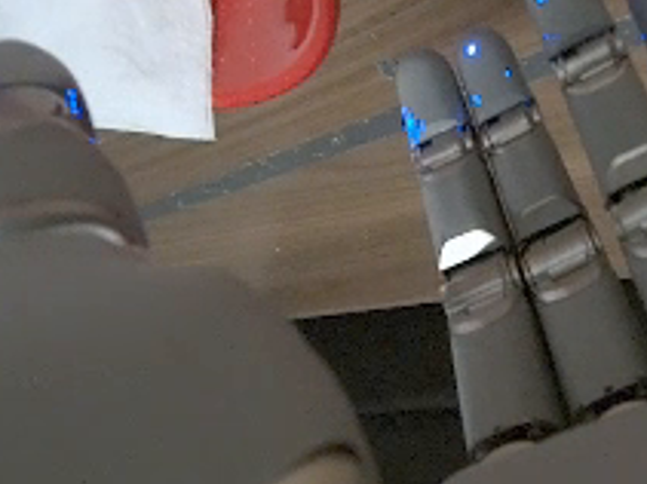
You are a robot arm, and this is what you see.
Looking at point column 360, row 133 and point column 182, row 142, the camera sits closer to point column 360, row 133.
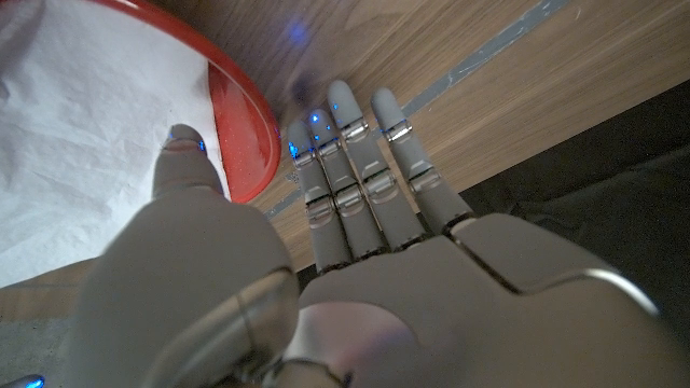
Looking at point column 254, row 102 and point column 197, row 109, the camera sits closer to point column 254, row 102.
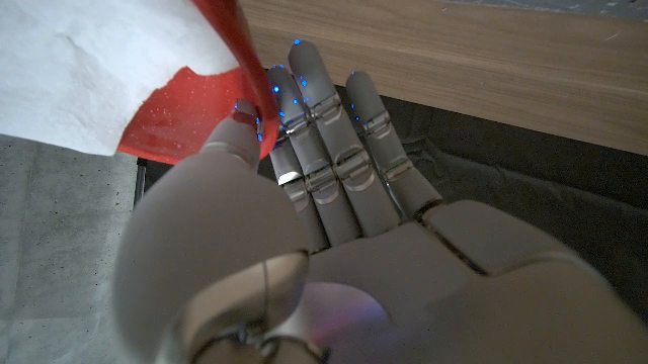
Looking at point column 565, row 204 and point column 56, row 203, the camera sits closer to point column 565, row 204.
